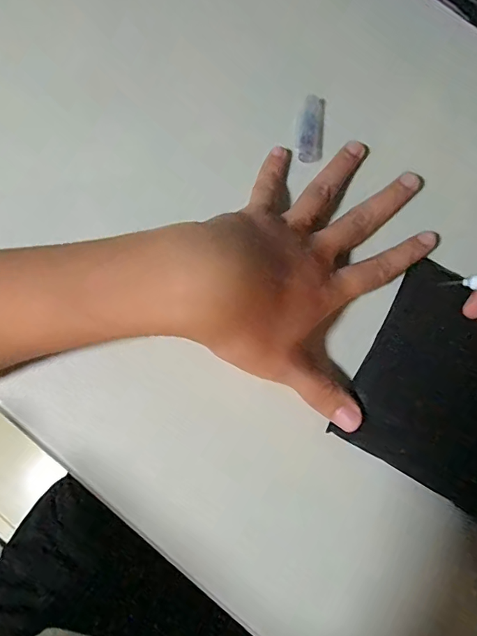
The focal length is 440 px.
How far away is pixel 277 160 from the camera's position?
0.301m

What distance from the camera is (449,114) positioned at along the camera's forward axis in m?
0.355

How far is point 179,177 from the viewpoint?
50.1cm

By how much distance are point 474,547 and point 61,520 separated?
0.360 m

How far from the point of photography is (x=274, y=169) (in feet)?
0.978

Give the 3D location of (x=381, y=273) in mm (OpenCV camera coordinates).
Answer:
(90, -28, 280)

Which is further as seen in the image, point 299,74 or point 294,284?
point 299,74

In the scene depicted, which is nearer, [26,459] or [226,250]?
[226,250]

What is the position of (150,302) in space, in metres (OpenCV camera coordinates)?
(-0.041, -0.007, 0.209)

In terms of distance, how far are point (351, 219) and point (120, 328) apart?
0.162m

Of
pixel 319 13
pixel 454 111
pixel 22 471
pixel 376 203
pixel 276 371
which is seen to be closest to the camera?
pixel 276 371

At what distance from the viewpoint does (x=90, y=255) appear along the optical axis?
22.6 centimetres

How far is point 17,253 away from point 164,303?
0.089 metres

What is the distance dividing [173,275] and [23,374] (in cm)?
13.4

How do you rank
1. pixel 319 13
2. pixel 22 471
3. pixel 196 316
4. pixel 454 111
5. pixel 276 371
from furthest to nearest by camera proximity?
pixel 22 471
pixel 319 13
pixel 454 111
pixel 276 371
pixel 196 316

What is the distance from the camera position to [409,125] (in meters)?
0.369

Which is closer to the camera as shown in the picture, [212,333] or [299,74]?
[212,333]

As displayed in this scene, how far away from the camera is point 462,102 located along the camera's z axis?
0.350 meters

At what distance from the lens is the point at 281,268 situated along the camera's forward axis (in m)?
0.229

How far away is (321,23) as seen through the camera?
0.410 metres

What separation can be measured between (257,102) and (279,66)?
3.9cm

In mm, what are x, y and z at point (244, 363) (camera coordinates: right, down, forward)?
(3, 24, 234)

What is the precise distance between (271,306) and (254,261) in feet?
0.083
